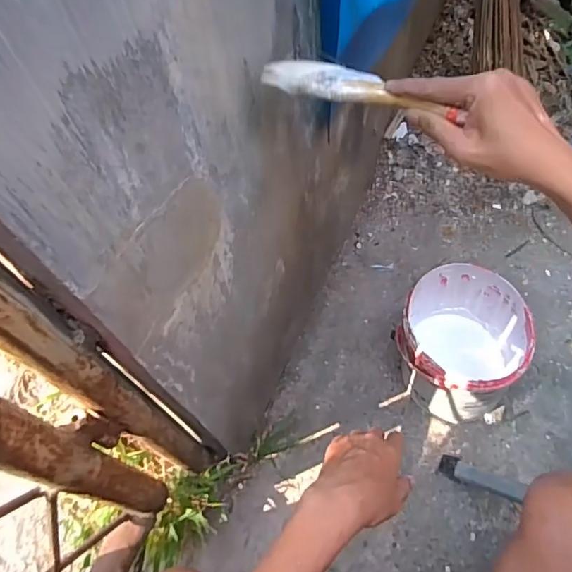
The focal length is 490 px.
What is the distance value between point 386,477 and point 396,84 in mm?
338

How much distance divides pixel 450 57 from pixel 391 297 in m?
0.60

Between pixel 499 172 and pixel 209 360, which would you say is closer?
pixel 499 172

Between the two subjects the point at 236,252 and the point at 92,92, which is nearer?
the point at 92,92

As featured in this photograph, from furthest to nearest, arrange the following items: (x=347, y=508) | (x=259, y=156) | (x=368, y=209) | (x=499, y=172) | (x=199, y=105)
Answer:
(x=368, y=209) > (x=259, y=156) > (x=347, y=508) > (x=199, y=105) > (x=499, y=172)

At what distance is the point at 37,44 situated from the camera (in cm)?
23.6

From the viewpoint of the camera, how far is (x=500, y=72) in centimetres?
31.1

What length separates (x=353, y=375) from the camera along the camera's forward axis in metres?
0.86

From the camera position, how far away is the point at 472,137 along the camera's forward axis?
32.9 centimetres

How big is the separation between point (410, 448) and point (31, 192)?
68.1cm

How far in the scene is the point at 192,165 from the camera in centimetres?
39.6

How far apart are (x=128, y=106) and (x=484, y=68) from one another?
2.455 ft

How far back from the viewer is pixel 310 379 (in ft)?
2.83

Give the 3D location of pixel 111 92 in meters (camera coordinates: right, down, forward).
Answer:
(-0.103, -0.117, 0.289)

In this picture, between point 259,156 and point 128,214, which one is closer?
point 128,214

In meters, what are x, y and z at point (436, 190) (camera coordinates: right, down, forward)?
(0.323, -0.206, 0.988)

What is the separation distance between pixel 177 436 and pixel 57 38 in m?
0.48

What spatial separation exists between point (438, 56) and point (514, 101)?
87.0 cm

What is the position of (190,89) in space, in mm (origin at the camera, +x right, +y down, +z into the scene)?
(-71, -149, 354)

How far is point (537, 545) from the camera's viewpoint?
0.41 m

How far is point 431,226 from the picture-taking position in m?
0.97

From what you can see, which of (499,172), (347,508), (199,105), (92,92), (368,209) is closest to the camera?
(92,92)

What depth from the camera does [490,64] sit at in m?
0.80
